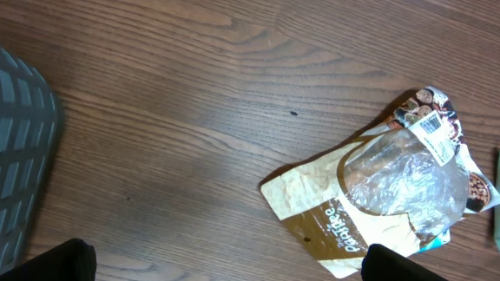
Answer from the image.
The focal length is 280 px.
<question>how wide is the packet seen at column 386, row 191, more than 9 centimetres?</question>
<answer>Yes.</answer>
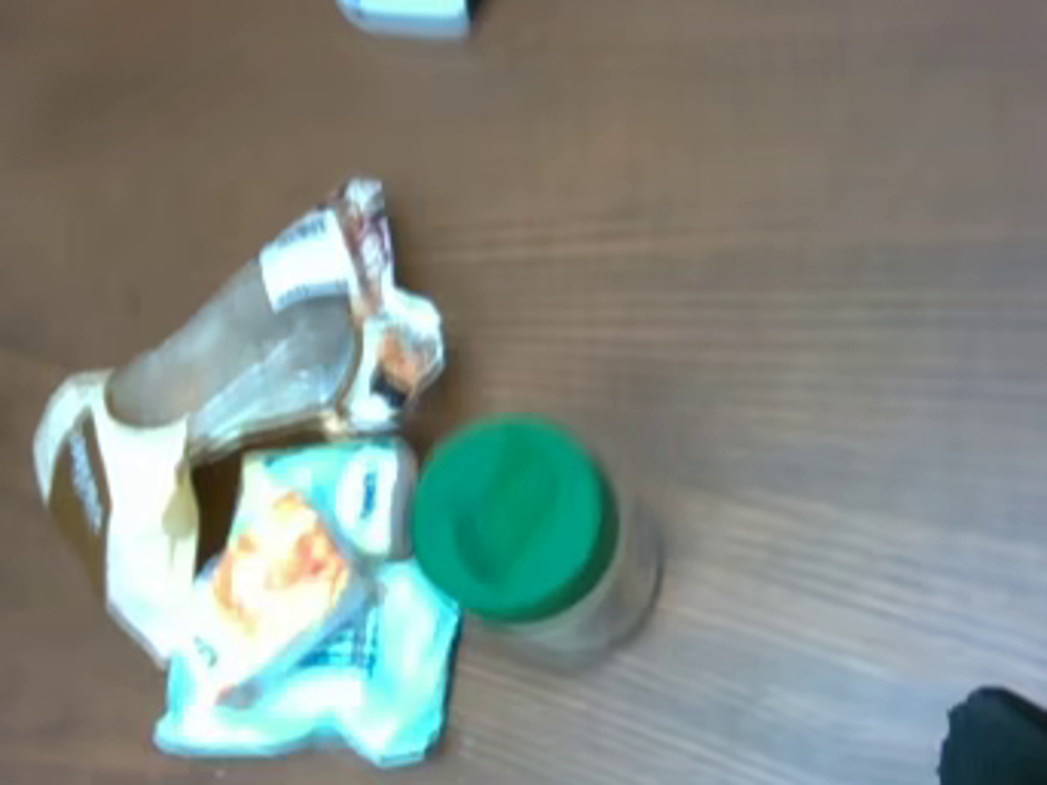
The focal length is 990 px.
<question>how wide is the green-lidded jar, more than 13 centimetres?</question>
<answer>No.</answer>
